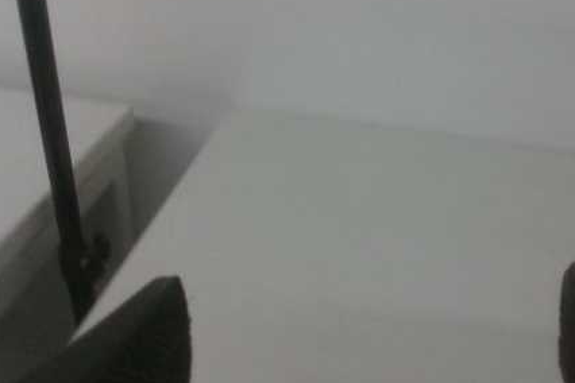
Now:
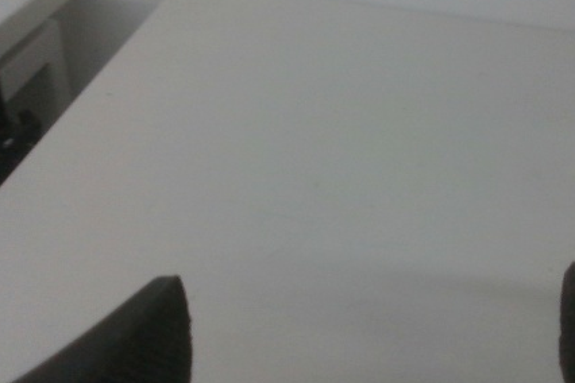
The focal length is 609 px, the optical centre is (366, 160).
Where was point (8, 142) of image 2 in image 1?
[84, 261]
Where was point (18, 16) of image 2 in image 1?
[93, 151]
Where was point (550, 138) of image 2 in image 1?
[548, 268]
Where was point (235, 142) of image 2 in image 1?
[275, 274]
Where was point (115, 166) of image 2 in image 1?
hidden
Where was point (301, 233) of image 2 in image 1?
[330, 366]
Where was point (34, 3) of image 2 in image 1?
[106, 137]
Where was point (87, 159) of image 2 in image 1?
hidden
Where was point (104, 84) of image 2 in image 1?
[166, 218]
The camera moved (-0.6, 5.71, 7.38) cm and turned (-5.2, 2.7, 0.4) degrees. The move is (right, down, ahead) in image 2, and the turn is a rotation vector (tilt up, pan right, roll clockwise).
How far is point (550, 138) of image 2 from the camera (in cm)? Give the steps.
In image 1: (548, 268)
Lens distortion: small
With the camera's turn undone = (548, 268) rotated by (5.2, -2.7, -0.4) degrees = (516, 210)
Disparity in y = 210 - 138 = 72 px
Pixels from centre = 210 - 160 = 50 px
Depth = (focal length * move down - pixels from centre * move ahead) / disparity = (609 * 5.71 - 50 * 7.38) / 72 = (3477.39 - 369) / 72 = 3108.39 / 72 = 43.2 cm
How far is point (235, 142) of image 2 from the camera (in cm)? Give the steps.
In image 1: (275, 274)
Lens distortion: small
With the camera's turn undone = (275, 274) rotated by (5.2, -2.7, -0.4) degrees = (247, 219)
Disparity in y = 219 - 142 = 77 px
Pixels from centre = 219 - 160 = 59 px
Depth = (focal length * move down - pixels from centre * move ahead) / disparity = (609 * 5.71 - 59 * 7.38) / 77 = (3477.39 - 435.42) / 77 = 3041.97 / 77 = 39.5 cm
